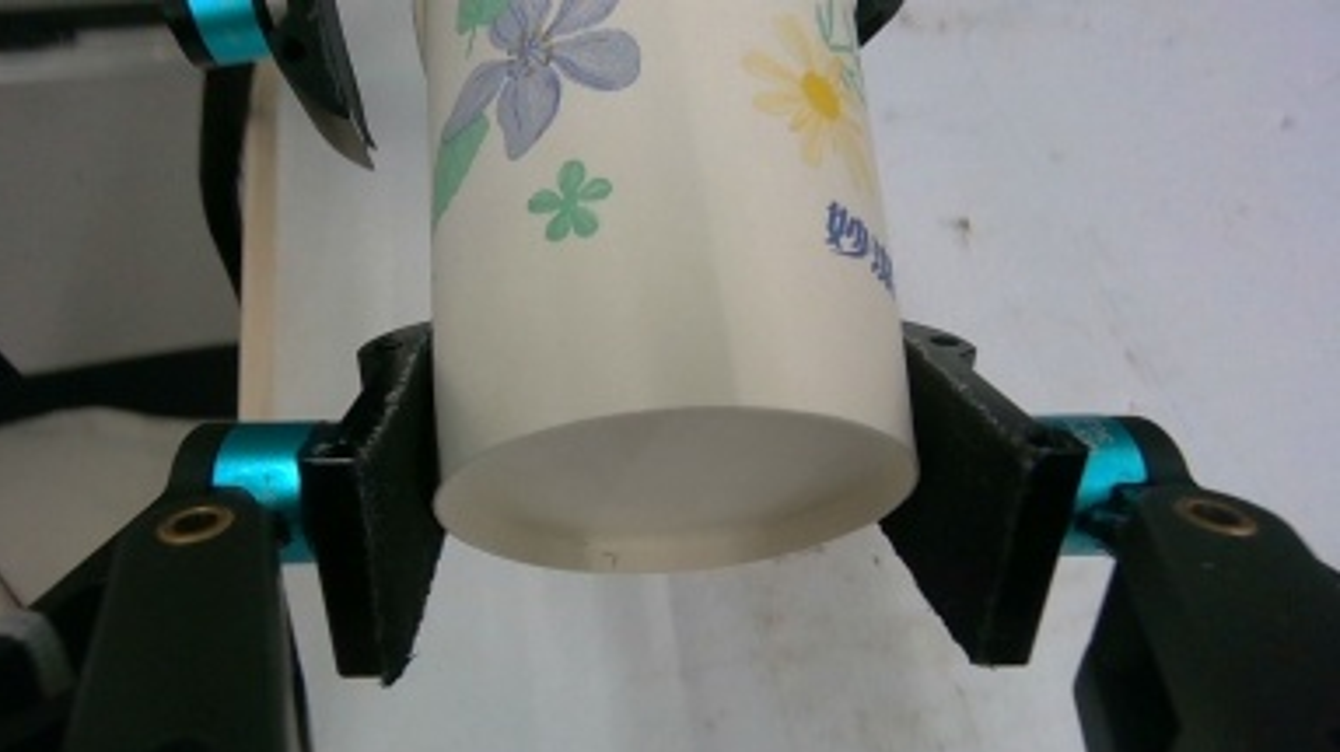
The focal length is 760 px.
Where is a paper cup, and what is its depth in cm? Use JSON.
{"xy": [673, 379], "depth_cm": 6.8}
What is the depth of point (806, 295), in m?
0.072
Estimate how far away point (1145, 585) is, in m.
0.065
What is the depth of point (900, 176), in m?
0.302
